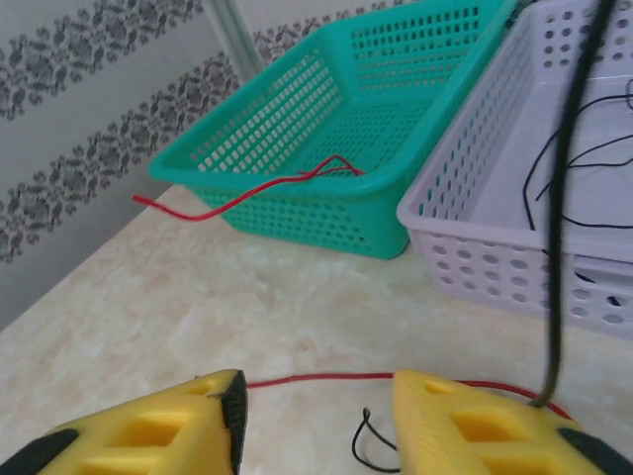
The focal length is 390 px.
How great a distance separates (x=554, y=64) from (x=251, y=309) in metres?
0.400

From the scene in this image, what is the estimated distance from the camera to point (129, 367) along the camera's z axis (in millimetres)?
330

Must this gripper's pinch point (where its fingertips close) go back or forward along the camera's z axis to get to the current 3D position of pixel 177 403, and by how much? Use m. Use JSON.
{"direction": "back", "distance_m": 0.020}

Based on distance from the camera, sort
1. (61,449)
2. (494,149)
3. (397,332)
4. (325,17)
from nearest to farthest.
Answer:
(61,449) → (397,332) → (494,149) → (325,17)

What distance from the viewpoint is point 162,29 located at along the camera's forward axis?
1.947 feet

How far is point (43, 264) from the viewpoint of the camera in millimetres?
521

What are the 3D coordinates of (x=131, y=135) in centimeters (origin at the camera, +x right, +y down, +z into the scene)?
(-28.1, -16.1, 58.5)

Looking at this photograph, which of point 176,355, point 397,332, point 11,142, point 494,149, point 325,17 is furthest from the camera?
point 325,17

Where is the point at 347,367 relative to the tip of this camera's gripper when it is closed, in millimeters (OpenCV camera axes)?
(20, 49, 166)

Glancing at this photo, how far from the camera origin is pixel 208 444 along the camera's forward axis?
67mm

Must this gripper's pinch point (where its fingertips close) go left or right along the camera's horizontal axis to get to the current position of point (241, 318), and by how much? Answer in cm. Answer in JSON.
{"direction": "left", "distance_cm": 6.4}

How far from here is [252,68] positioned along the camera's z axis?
0.710 metres

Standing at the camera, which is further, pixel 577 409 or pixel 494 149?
pixel 494 149

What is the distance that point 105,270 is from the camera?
0.465 metres

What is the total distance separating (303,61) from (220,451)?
507 mm

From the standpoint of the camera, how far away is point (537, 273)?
20.3 centimetres

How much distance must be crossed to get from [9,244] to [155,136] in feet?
0.828

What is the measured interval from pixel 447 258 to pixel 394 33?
0.370 meters

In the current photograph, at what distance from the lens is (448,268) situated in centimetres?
24.1

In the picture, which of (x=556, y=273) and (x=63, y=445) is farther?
(x=556, y=273)

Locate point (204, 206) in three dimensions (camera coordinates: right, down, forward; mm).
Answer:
(-143, -45, 495)

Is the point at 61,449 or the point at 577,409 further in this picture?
the point at 577,409

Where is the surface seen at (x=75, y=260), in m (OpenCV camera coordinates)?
(-0.346, 0.027, 0.553)

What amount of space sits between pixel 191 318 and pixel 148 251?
0.505 feet

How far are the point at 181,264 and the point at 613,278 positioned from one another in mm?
370

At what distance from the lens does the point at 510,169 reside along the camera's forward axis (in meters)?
0.344

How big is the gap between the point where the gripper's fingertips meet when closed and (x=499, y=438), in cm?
4.0
